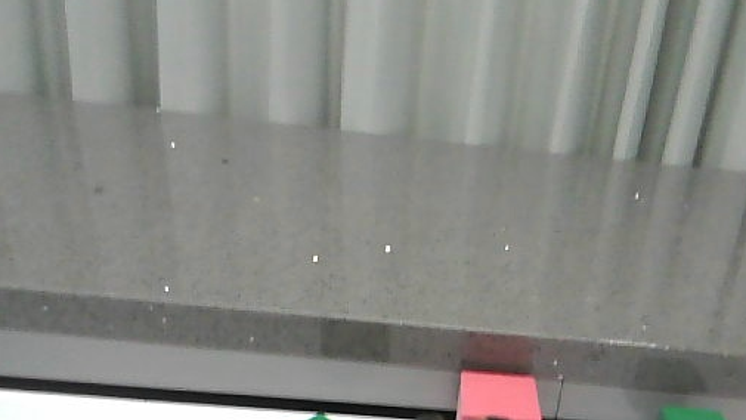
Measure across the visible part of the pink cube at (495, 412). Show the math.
Real size ≈ 6.2 cm
Edges: (457, 409), (541, 416)
Size in pixels = sqrt((541 - 457)^2 + (416 - 409)^2) = 84 px
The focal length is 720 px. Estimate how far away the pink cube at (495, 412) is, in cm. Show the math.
Depth = focal length * real size / size in pixels = 720 * 6.2 / 84 = 53.1 cm
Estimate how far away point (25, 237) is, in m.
0.64
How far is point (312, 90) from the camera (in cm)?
112.8
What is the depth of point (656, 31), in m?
1.08
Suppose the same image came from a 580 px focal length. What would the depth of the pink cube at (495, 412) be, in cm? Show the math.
Depth = focal length * real size / size in pixels = 580 * 6.2 / 84 = 42.8 cm
